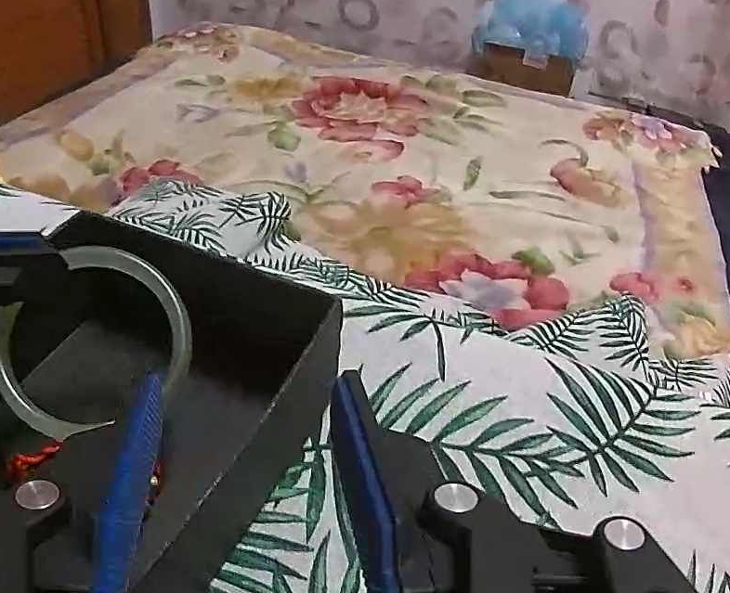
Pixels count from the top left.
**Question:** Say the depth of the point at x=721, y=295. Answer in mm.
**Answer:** about 753 mm

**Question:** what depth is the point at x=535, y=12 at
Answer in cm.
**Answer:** about 168.7 cm

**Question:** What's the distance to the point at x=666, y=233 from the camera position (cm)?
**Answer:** about 85.8 cm

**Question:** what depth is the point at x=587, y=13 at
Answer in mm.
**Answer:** about 1670 mm

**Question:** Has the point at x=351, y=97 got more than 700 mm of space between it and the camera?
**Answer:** yep

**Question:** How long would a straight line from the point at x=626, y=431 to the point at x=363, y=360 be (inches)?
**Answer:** about 4.8 in

